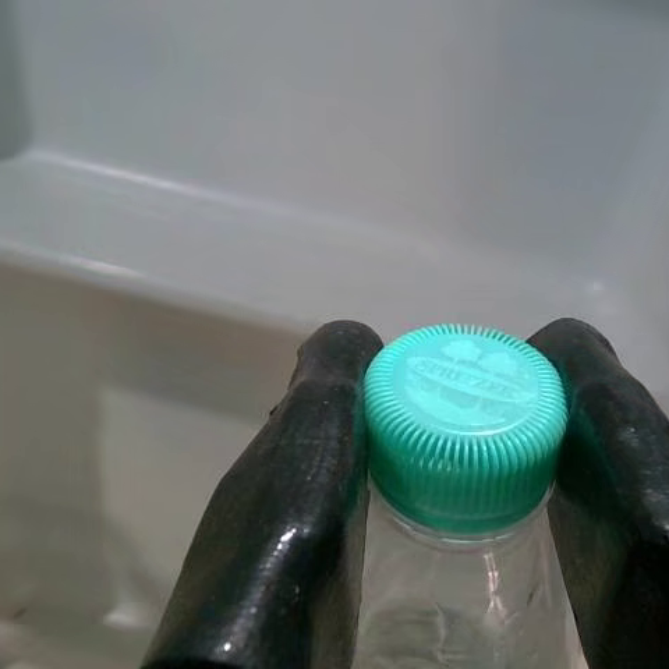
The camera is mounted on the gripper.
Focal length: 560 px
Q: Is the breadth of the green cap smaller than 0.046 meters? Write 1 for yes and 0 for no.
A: 1
